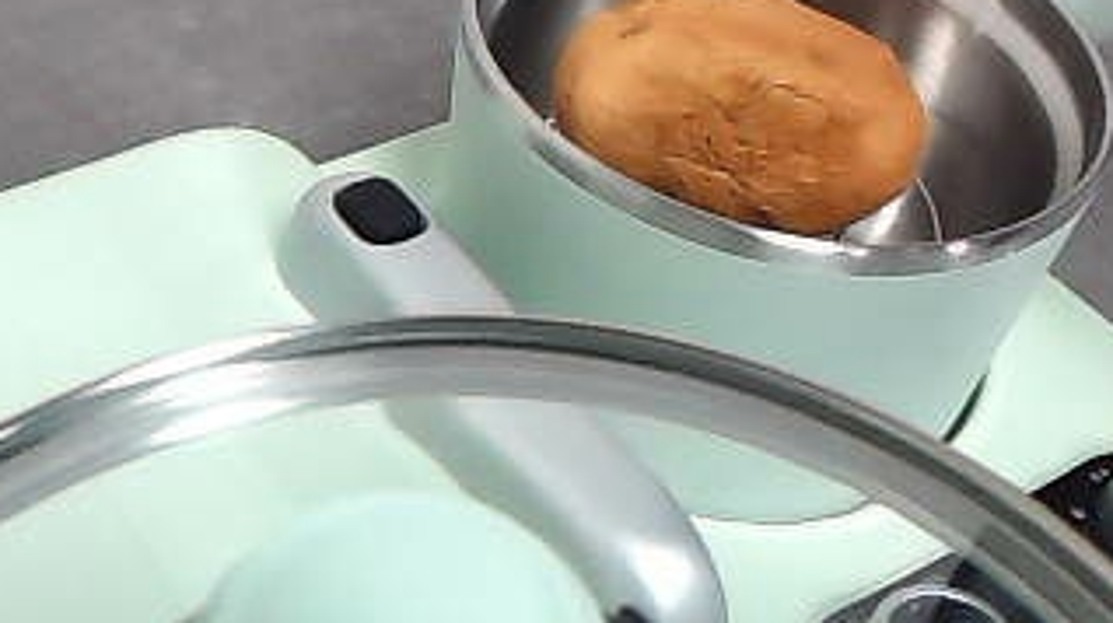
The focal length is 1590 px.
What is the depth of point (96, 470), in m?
0.182
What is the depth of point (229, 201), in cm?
40.8
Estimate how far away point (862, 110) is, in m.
0.386
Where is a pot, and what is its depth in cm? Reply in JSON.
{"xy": [691, 274], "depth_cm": 34.4}
